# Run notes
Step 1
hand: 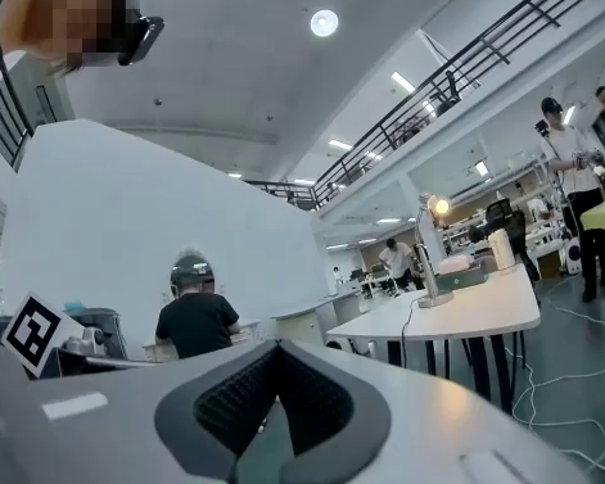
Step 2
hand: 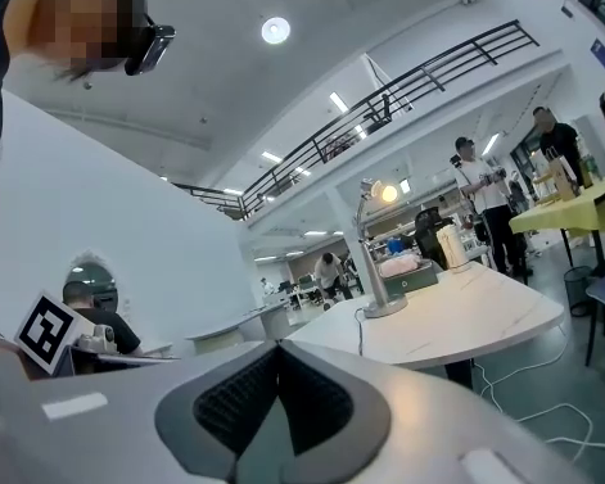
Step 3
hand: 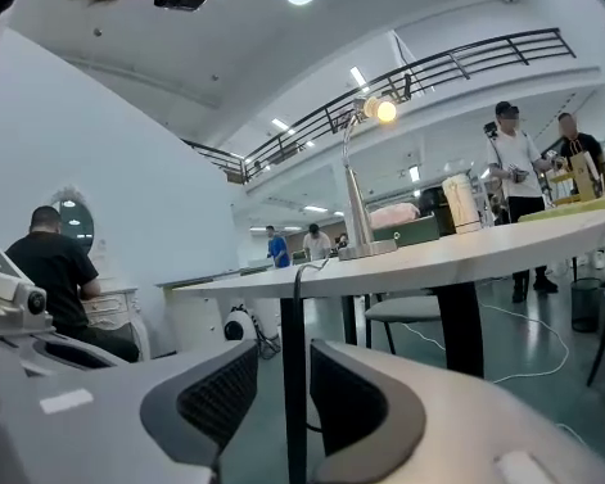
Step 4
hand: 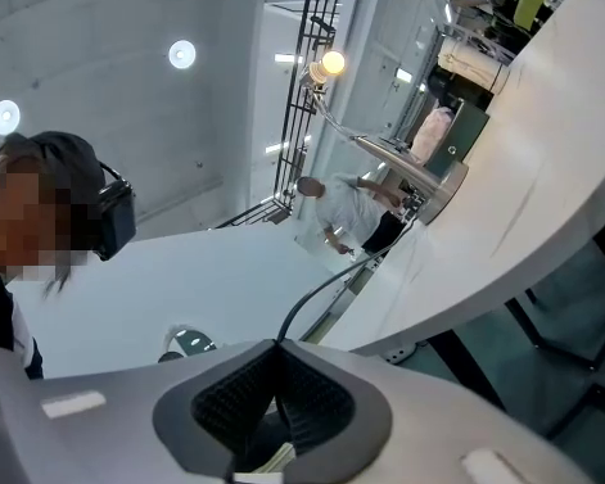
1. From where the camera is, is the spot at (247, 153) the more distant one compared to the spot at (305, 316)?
yep
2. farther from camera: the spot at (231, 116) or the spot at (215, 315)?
spot at (231, 116)
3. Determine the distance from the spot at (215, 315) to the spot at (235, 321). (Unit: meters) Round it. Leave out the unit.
0.2
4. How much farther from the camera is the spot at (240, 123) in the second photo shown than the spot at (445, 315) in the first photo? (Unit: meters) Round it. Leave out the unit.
4.3
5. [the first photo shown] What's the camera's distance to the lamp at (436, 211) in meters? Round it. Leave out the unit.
0.7
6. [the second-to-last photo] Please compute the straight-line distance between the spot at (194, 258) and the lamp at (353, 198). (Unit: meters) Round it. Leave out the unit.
1.9
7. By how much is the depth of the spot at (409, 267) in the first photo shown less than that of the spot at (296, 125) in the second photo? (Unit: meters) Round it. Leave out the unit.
2.2
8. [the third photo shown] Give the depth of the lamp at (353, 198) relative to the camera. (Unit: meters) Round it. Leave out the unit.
0.5
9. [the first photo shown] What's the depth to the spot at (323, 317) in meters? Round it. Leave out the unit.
2.1
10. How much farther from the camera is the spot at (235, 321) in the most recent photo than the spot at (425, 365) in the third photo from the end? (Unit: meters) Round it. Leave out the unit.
1.5
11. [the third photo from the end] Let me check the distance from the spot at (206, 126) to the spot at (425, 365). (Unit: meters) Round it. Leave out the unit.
6.6
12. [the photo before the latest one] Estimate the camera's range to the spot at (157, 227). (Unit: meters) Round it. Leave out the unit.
1.6
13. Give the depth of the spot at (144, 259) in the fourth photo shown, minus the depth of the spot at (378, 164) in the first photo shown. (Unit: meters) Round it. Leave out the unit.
-1.8
